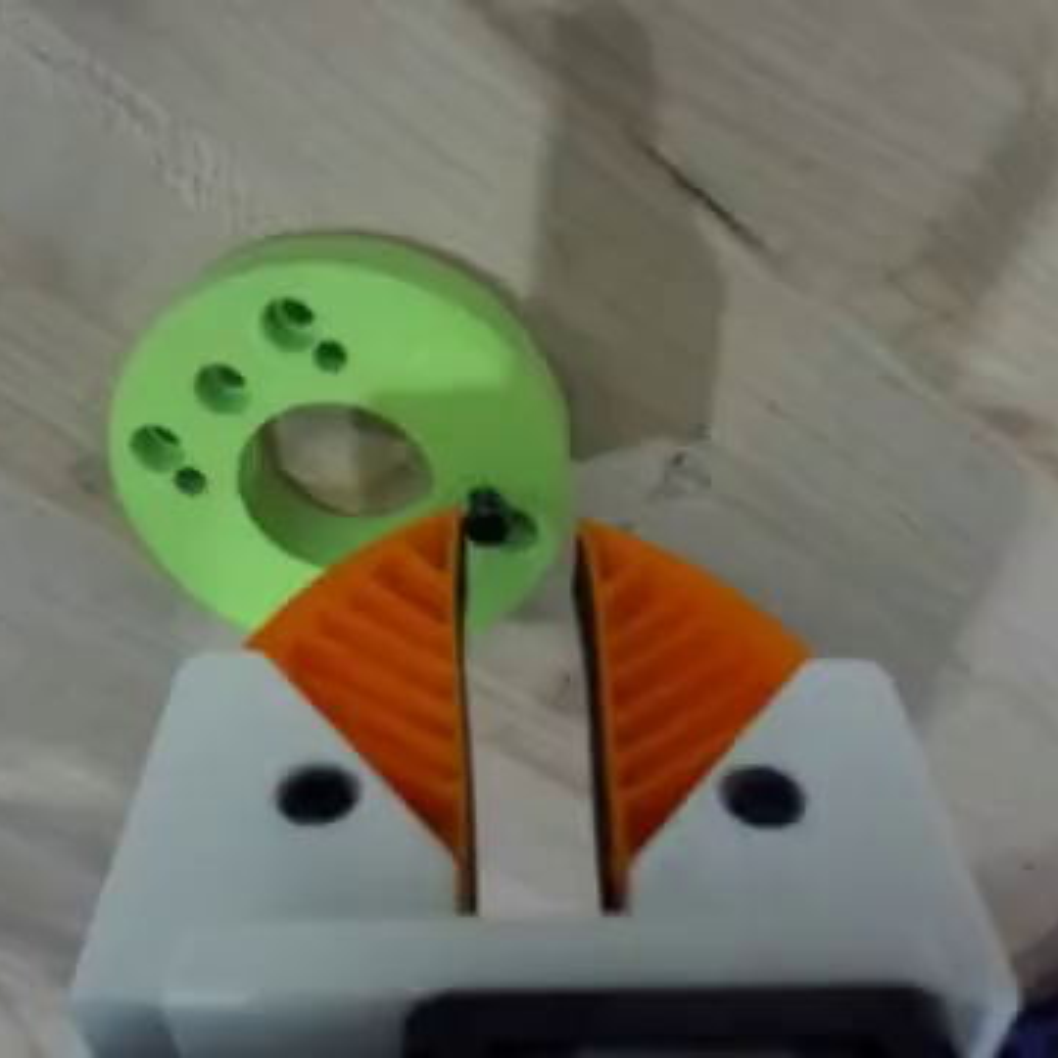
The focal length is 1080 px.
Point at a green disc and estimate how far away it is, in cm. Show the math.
Location: (333, 318)
Edges: (113, 432), (565, 432)
Apparent size = 565 - 113 = 452 px
Real size: about 8.5 cm
Distance from the camera = focal length * real size / apparent size = 1080 * 8.5 / 452 = 20.3 cm
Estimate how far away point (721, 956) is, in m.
0.108
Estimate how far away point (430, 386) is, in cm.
19.6
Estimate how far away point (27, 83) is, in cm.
18.6
